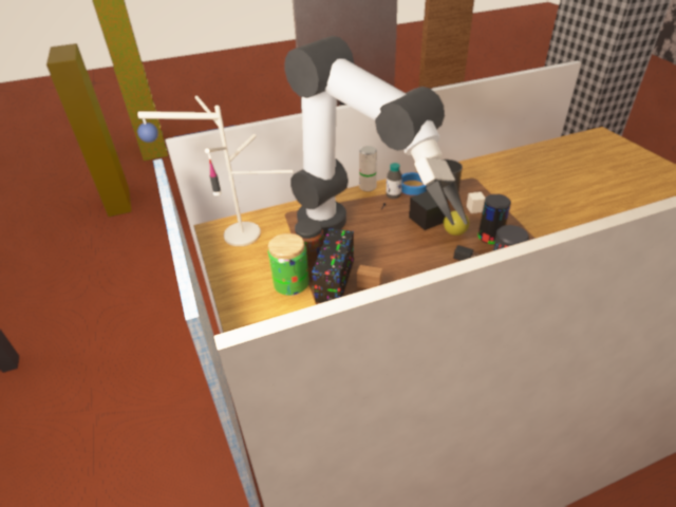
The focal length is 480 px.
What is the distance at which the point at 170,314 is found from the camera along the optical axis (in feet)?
7.039

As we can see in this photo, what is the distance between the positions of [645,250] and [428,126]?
489 millimetres

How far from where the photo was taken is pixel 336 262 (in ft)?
3.616

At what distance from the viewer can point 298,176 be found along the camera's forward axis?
1.261 m

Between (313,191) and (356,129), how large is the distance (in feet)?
1.578

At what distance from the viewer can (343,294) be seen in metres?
1.157

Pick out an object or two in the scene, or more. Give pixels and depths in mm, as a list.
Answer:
- box [333, 265]: 1094 mm
- jar [288, 264]: 1092 mm
- can [493, 217]: 1227 mm
- ball [458, 225]: 1275 mm

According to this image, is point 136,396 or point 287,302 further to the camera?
point 136,396

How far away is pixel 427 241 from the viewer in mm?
1305

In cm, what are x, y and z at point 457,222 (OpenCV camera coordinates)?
(31.6, -8.2, 127.4)

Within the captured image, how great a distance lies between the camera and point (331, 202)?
1314 mm

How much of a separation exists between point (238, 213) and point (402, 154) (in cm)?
73.5

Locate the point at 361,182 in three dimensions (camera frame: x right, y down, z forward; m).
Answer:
(0.073, -0.220, 1.490)

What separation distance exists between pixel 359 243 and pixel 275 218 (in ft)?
0.902

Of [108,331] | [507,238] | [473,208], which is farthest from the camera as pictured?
[108,331]

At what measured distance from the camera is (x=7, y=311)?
2195 millimetres

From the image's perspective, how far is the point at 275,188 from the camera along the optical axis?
5.417ft

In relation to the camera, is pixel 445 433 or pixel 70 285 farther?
pixel 70 285
